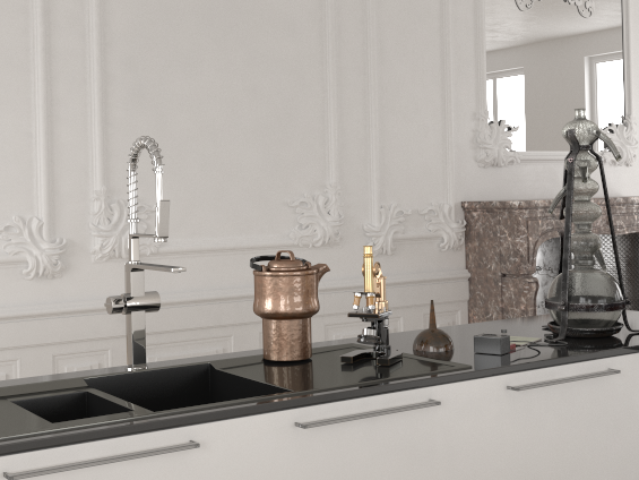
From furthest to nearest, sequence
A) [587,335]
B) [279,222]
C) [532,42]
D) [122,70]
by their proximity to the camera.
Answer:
[532,42] > [279,222] > [122,70] > [587,335]

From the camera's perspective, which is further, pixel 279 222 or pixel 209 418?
pixel 279 222

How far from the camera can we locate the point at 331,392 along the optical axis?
217cm

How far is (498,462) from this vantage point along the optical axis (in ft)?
8.00

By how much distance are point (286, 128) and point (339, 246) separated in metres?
0.75

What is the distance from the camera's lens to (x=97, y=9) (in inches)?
192

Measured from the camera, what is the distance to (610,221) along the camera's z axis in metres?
2.93

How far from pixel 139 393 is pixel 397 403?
0.64 meters

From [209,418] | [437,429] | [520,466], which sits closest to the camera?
[209,418]

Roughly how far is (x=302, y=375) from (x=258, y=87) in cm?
326

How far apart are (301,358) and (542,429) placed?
2.04 ft

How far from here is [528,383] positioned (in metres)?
2.49

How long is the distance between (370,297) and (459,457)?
435mm

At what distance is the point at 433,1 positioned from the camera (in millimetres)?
6135

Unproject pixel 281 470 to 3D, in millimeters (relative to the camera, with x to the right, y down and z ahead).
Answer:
(-80, 475, 2090)

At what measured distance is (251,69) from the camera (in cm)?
541

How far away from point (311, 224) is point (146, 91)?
1219 millimetres

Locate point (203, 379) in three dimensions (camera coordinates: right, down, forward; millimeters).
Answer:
(-297, 354, 2551)

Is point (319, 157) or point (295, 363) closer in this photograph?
point (295, 363)

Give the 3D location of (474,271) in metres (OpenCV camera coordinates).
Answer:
(0.96, 0.19, 6.27)

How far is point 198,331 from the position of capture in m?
5.26

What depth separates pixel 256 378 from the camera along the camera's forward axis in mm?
2391

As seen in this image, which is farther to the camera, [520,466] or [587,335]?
[587,335]
